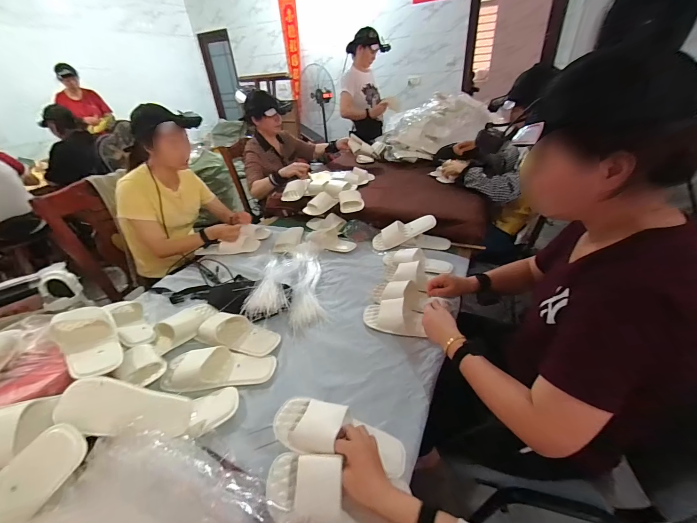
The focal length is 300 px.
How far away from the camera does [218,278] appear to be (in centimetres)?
103.9

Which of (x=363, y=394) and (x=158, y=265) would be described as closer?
(x=363, y=394)

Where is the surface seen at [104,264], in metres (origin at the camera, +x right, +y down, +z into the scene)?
(-1.010, 0.011, 1.257)

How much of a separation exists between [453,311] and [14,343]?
1.051 metres

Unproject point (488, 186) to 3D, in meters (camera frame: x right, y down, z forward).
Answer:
(0.544, -0.291, 1.177)

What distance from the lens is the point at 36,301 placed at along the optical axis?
3.440 feet

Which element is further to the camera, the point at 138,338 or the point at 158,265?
the point at 158,265

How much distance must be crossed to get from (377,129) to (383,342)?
1745mm

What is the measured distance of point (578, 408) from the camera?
0.436 m

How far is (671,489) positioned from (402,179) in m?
1.216

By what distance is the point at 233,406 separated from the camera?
0.638 meters

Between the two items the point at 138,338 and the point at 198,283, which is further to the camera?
the point at 198,283

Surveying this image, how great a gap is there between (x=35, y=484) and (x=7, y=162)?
6.522ft

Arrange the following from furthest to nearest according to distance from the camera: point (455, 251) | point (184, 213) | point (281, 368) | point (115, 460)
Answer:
point (184, 213) → point (455, 251) → point (281, 368) → point (115, 460)

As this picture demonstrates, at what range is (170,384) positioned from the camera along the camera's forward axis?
0.705 m

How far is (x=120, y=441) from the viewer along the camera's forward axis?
49.4 cm

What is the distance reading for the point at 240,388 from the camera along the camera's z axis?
67.6 cm

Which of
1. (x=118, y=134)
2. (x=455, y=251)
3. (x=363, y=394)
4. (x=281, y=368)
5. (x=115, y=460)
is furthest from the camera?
(x=118, y=134)

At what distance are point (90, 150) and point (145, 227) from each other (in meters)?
1.281

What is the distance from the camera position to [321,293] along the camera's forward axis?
918mm

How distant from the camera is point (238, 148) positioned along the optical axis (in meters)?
1.678

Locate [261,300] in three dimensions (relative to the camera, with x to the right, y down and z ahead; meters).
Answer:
(-0.234, 0.105, 0.814)

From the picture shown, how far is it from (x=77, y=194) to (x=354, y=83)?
162.0cm
